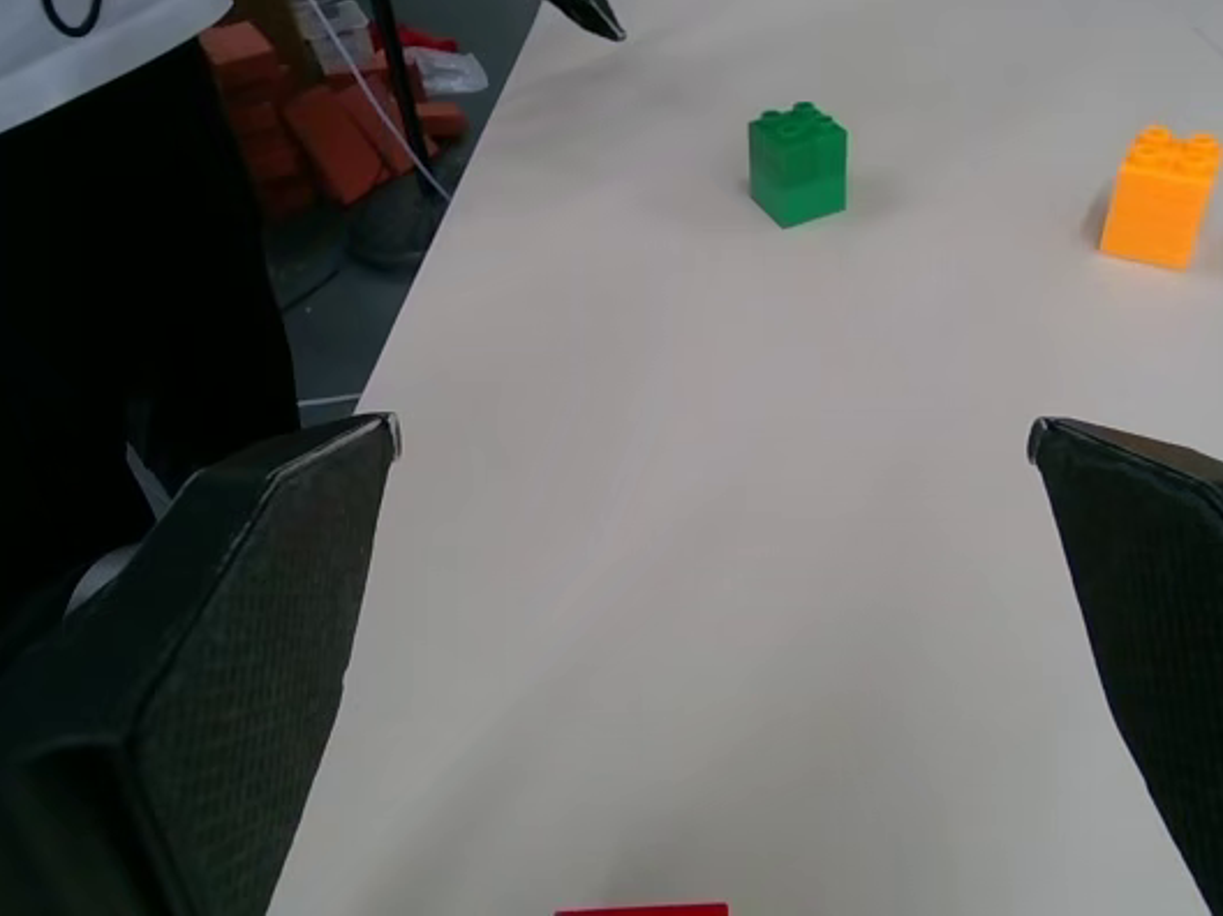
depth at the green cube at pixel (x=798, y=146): 14.4 in
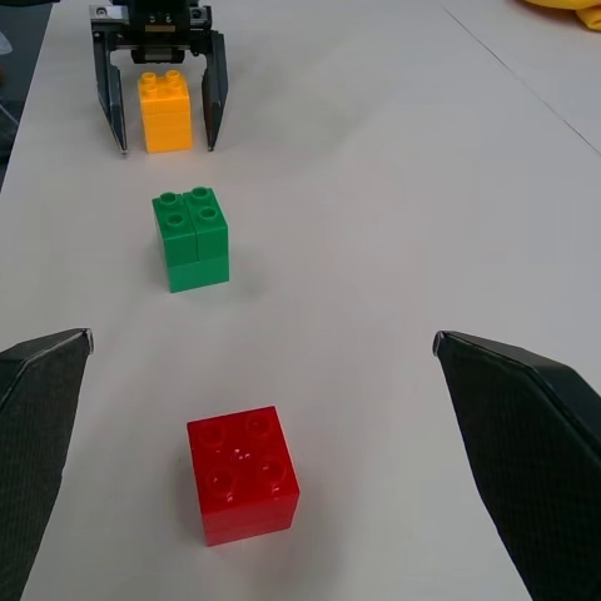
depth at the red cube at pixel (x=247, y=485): 5.9 in
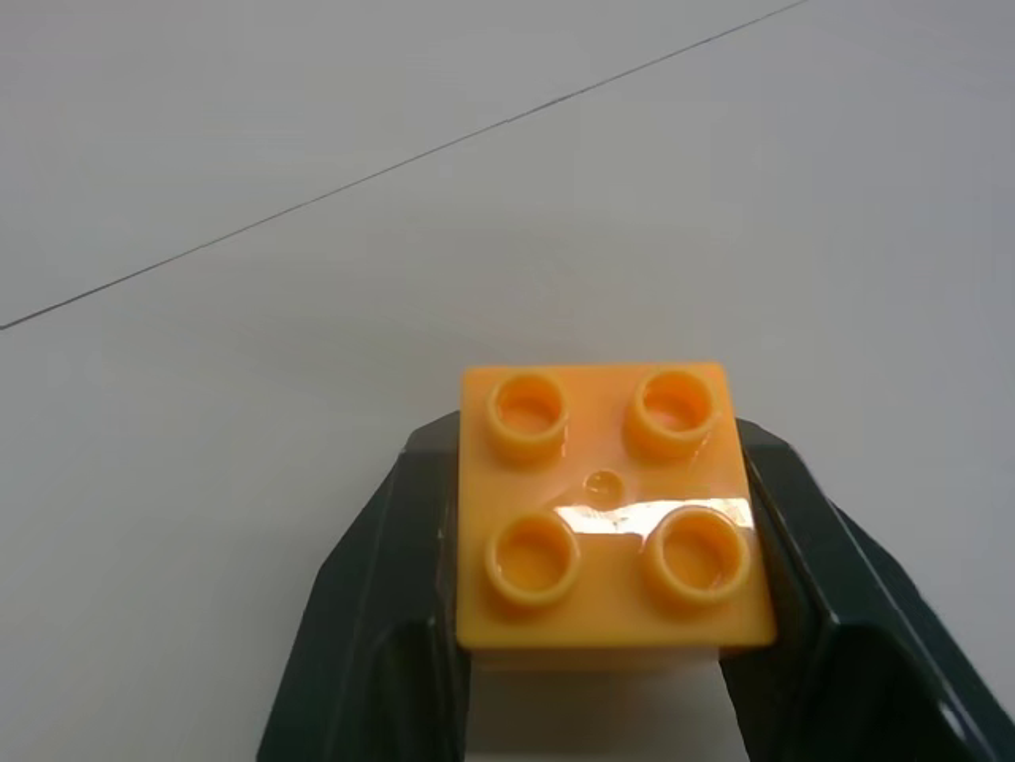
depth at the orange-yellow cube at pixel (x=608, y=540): 2.7 in
